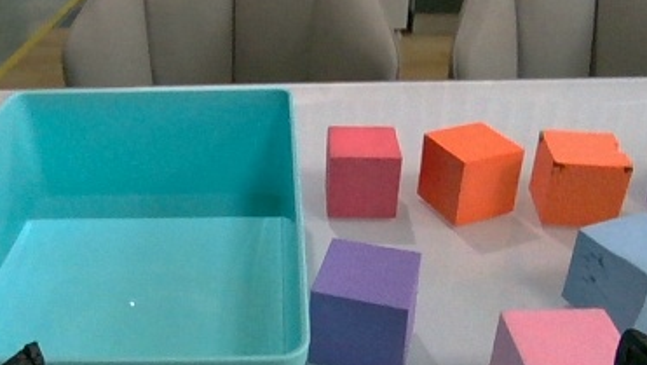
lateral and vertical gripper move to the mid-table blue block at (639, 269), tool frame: right 231 mm / down 184 mm
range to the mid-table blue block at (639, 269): 425 mm
